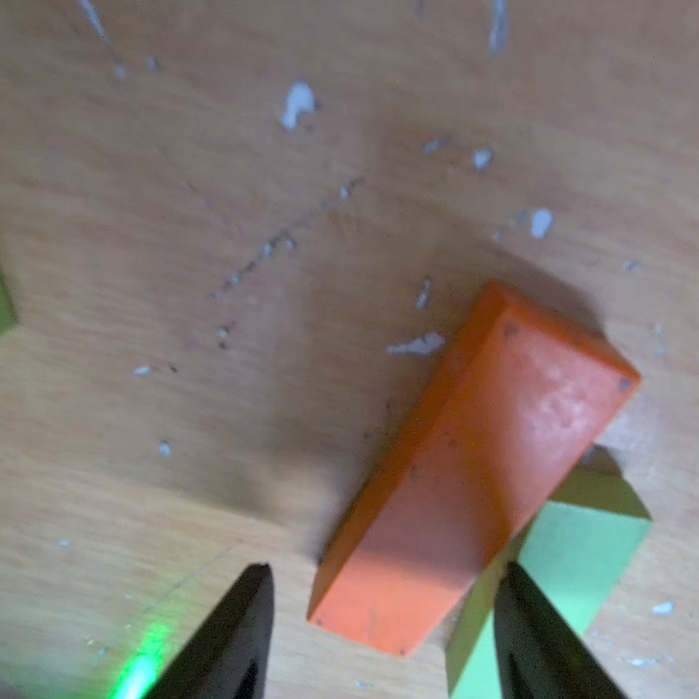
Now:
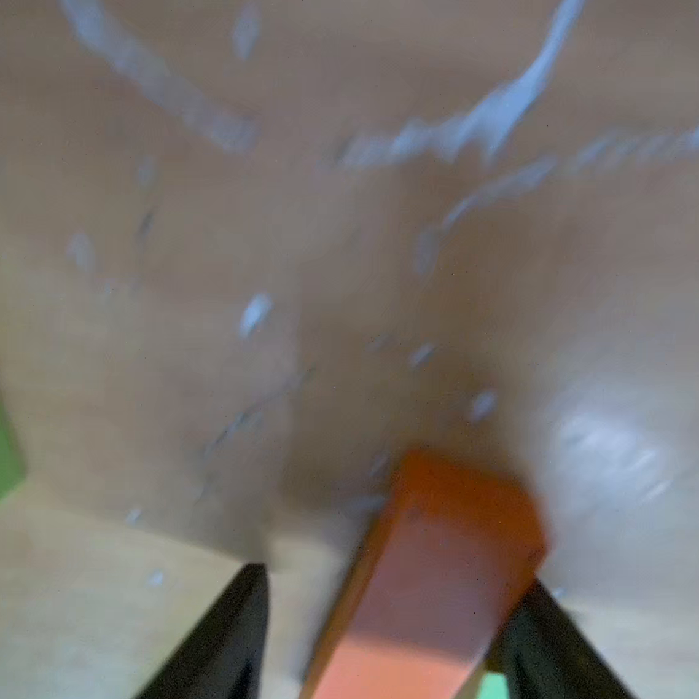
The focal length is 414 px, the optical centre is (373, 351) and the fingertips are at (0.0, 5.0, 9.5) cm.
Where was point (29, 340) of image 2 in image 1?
[23, 139]
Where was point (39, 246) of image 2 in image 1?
[37, 6]
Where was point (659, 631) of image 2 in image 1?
[687, 484]
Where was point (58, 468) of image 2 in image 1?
[54, 311]
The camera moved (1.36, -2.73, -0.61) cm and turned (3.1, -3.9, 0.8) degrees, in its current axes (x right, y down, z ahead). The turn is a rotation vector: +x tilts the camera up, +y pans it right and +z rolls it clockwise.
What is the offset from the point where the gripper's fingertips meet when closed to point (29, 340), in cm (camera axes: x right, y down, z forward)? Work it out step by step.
In image 1: (23, 139)
Lens distortion: small
With the camera's turn undone = (23, 139) rotated by (-3.1, 3.9, -0.8) degrees = (74, 181)
Disparity in y = 181 − 340 = -159 px
Pixels from centre = 181 − 351 = -170 px
Depth = (focal length × move down − pixels from centre × move ahead) / disparity = (414 × (-2.73) − (-170) × (-0.61)) / (-159) = (-1130.22 − 103.7) / (-159) = -1233.92 / (-159) = 7.8 cm
Right of the camera = (x − centre x) × depth / focal length = (29 − 373) × 7.8 / 414 = -6.5 cm
Down from the camera = (y − centre y) × depth / focal length = (340 − 351) × 7.8 / 414 = -0.2 cm
From the fingertips = (right, down, depth) − fingertips = (-6.5, -0.2, 7.8) − (0.0, 5.0, 9.5) = (-6.5, -5.2, -1.7) cm
If I closed now, would that point be between the fingertips? no
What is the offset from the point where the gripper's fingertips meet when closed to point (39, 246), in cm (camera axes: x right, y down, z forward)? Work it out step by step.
In image 1: (37, 6)
Lens distortion: small
With the camera's turn undone = (37, 6) rotated by (-3.1, 3.9, -0.8) degrees = (89, 62)
Disparity in y = 62 − 246 = -184 px
Pixels from centre = 62 − 351 = -289 px
Depth = (focal length × move down − pixels from centre × move ahead) / disparity = (414 × (-2.73) − (-289) × (-0.61)) / (-184) = (-1130.22 − 176.29) / (-184) = -1306.51 / (-184) = 7.1 cm
Right of the camera = (x − centre x) × depth / focal length = (39 − 373) × 7.1 / 414 = -5.7 cm
Down from the camera = (y − centre y) × depth / focal length = (246 − 351) × 7.1 / 414 = -1.8 cm
From the fingertips = (right, down, depth) − fingertips = (-5.7, -1.8, 7.1) − (0.0, 5.0, 9.5) = (-5.7, -6.8, -2.4) cm
If I closed now, would that point be between the fingertips? no
